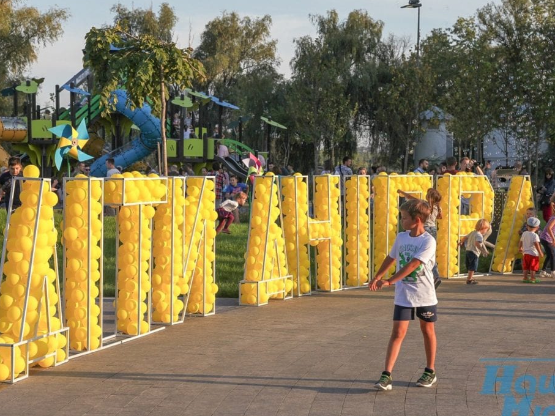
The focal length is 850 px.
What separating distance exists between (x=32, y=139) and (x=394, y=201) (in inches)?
940

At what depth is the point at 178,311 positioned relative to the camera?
9.72 m

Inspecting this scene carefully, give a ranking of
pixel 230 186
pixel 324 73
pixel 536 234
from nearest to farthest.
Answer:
1. pixel 536 234
2. pixel 230 186
3. pixel 324 73

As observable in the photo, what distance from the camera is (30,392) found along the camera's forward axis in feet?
21.8

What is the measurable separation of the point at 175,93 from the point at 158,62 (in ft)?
65.3

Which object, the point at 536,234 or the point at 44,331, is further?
the point at 536,234

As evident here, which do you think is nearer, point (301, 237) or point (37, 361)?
point (37, 361)

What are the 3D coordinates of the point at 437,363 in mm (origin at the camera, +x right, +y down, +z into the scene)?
(1422, 1381, 7577)

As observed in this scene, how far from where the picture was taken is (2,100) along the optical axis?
48879 millimetres

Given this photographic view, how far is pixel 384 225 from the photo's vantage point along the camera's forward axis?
43.9 ft

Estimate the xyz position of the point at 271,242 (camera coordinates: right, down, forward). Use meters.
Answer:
(-0.08, 0.46, 11.39)

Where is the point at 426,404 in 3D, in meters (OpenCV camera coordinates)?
(1.09, 1.44, 6.23)

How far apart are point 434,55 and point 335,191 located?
30.3 meters

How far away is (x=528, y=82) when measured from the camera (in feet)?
113

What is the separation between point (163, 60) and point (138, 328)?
9312 mm

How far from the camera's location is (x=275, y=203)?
37.6 ft

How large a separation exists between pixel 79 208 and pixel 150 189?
1.21m

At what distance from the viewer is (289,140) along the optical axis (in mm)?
48229

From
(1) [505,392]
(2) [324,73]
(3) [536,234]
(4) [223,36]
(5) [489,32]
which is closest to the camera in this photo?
(1) [505,392]

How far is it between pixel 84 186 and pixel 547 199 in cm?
1182

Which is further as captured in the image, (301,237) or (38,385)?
(301,237)

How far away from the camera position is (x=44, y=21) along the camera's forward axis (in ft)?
160

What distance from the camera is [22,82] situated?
3518cm
